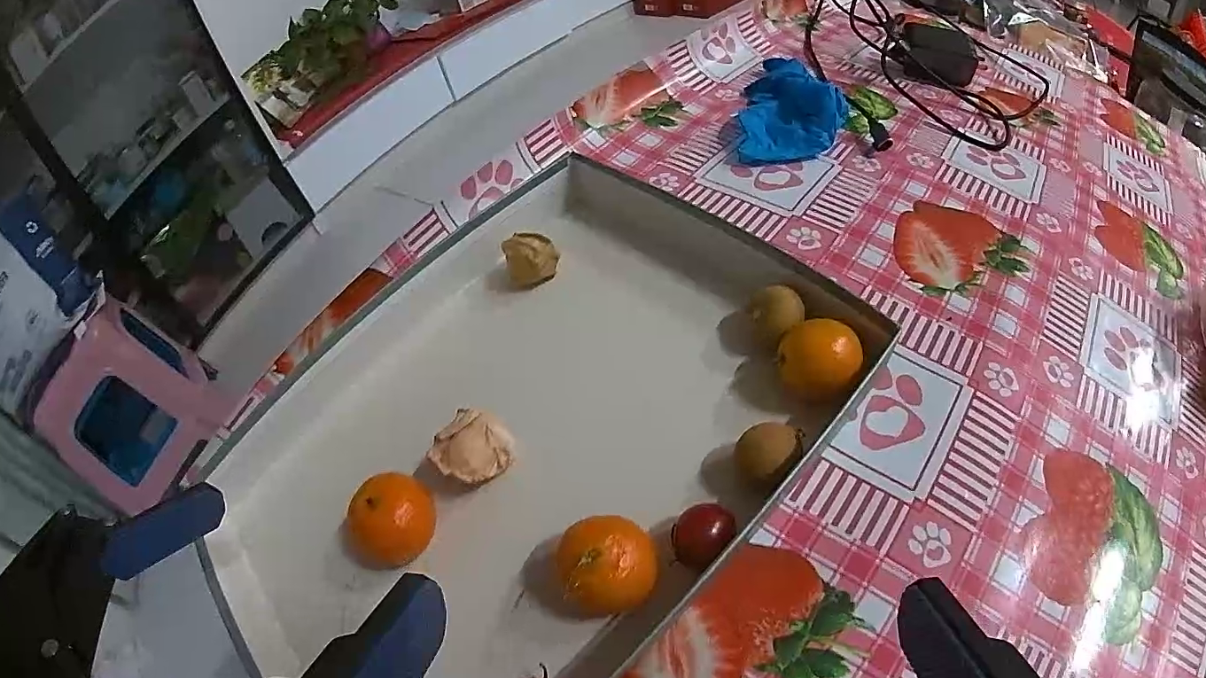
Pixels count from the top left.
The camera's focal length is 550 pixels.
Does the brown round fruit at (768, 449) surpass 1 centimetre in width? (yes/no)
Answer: Yes.
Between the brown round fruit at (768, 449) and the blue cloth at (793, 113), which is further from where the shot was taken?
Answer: blue cloth
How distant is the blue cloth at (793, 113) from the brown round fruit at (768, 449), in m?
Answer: 0.261
